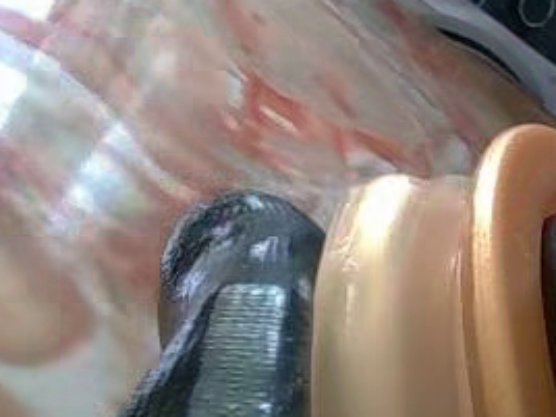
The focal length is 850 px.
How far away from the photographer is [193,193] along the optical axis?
13.76 inches

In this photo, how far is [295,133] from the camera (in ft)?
1.485

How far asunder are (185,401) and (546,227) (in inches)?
1.71

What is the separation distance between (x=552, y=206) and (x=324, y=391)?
37 millimetres

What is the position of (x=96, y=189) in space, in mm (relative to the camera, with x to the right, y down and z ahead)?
(-64, -6, 312)

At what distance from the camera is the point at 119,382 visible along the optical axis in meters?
0.251

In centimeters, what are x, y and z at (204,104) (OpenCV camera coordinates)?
(-3.4, -5.0, 41.3)

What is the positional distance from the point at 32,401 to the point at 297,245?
0.162 metres

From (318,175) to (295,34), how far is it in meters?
0.169

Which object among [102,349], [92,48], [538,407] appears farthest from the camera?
[92,48]

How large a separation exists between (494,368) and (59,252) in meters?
0.224

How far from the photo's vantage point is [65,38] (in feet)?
1.234

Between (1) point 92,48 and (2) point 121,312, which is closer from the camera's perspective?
(2) point 121,312

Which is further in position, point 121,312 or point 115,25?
point 115,25

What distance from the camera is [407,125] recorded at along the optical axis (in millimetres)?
580

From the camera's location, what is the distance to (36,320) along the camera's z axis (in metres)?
0.248

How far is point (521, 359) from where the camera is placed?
7.0cm

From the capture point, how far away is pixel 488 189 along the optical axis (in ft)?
0.274

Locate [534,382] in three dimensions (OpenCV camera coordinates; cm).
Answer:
(2.2, 1.5, 7.0)

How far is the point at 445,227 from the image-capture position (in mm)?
83

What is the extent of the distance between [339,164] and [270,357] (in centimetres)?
39.1

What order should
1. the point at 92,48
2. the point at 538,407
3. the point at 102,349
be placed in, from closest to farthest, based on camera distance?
the point at 538,407, the point at 102,349, the point at 92,48

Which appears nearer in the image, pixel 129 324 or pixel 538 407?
pixel 538 407
